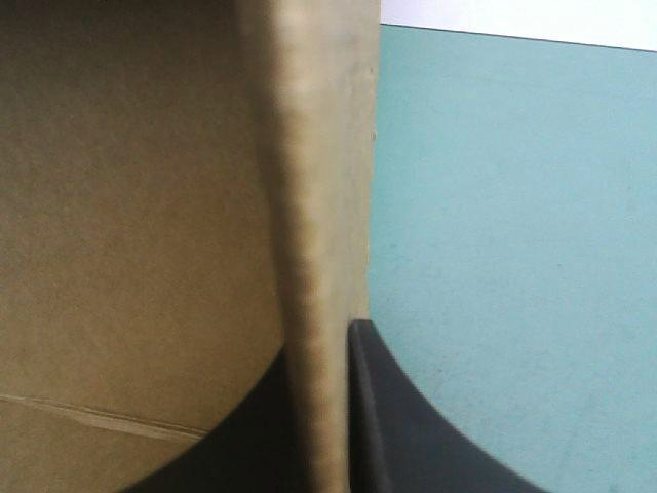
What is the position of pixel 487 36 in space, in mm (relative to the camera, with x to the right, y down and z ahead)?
(150, -175, 481)

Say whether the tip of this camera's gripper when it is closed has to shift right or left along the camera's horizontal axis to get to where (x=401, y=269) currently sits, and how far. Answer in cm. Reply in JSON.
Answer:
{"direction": "right", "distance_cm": 5.6}

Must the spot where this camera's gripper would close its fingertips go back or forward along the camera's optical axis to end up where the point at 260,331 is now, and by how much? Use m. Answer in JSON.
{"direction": "forward", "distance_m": 0.067}

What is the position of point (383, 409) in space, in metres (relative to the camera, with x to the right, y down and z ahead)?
(0.009, 0.030, 0.081)

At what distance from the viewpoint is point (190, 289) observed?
0.19 m

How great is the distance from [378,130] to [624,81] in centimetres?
21.5

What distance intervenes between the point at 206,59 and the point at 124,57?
0.03 m

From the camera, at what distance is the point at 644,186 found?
15.62 inches

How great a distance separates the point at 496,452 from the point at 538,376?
58mm

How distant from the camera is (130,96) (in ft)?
0.59

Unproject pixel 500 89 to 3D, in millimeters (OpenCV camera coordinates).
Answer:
(153, -118, 452)

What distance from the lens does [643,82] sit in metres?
0.44

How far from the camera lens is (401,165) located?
1.411 ft

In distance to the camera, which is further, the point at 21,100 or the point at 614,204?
the point at 614,204

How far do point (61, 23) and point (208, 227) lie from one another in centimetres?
8.9

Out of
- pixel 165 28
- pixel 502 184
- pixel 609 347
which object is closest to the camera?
pixel 165 28

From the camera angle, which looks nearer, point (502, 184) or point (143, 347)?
point (143, 347)

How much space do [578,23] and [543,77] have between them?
7.2 cm

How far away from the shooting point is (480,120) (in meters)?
0.44

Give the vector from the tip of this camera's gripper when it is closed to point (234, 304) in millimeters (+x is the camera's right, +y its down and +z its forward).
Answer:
(-36, -2, 66)

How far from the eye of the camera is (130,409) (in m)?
0.20

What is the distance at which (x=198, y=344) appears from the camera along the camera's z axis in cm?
19.4

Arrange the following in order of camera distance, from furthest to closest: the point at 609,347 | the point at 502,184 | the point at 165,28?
the point at 502,184
the point at 609,347
the point at 165,28

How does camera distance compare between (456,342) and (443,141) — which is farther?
(443,141)

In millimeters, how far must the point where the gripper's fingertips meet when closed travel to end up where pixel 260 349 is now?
75

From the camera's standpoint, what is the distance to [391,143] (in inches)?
17.38

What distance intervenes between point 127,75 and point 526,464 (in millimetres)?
318
